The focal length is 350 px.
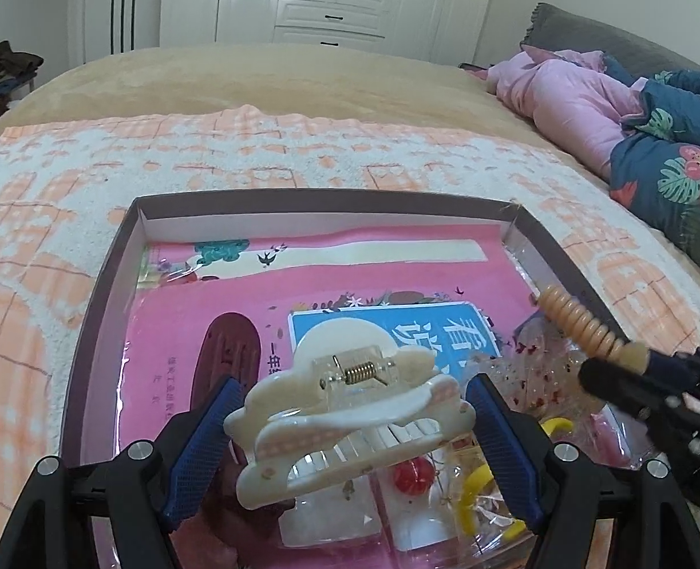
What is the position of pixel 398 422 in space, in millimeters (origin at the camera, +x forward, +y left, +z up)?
(84, -12, -35)

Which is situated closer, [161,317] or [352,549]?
[352,549]

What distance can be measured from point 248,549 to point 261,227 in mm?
192

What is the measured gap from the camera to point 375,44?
2139mm

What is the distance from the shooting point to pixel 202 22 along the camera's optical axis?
1709mm

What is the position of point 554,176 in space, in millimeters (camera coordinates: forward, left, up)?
(488, -335, 179)

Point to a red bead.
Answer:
[412, 473]

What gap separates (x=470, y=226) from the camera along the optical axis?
10.80 inches

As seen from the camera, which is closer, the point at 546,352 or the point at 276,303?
the point at 546,352

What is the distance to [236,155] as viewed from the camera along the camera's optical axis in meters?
0.33

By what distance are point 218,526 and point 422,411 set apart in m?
0.07

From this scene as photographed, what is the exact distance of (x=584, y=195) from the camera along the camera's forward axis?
456 mm

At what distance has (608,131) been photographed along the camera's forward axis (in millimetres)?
563

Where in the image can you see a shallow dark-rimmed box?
(88,327)

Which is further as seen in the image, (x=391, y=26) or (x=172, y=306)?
(x=391, y=26)

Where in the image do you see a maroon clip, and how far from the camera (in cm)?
[229, 350], 15.4 cm

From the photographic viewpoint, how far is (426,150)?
41.5cm

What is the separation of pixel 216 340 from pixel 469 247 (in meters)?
0.20

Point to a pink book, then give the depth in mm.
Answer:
(352, 282), 221 mm

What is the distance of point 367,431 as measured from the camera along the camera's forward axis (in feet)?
0.27

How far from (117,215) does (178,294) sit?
0.11 meters
